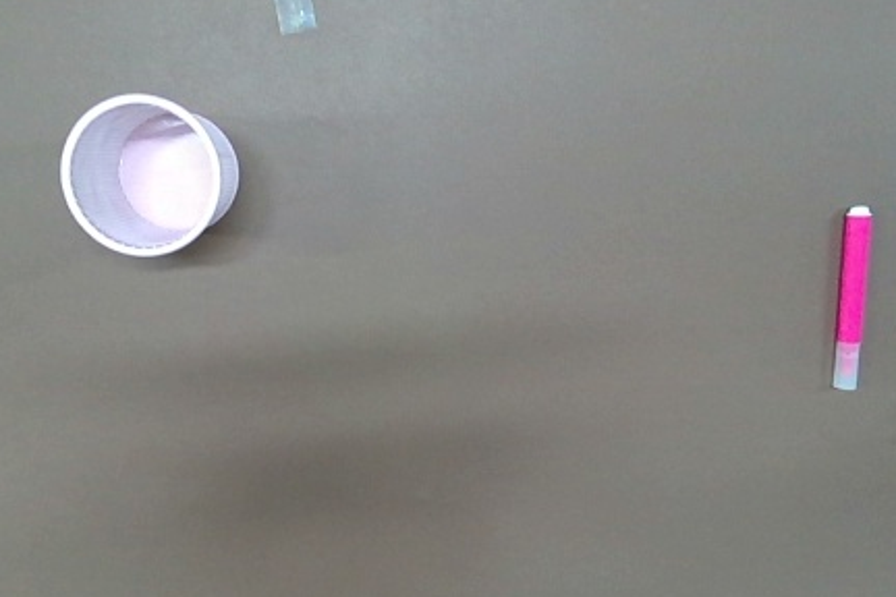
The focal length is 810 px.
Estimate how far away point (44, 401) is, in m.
0.58
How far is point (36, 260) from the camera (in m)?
0.56
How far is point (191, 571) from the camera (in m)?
0.61
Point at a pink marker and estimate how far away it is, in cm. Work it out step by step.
Location: (855, 299)
Edge pixels: (844, 390), (859, 206)
Size in the image = √((859 - 844)² + (390 - 206)²) = 185 px
Physical size ≈ 13.4 cm
Distance = focal length × physical size / size in the image = 810 × 13.4 / 185 = 58.7 cm
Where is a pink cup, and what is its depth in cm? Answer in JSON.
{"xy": [222, 168], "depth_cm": 47.8}
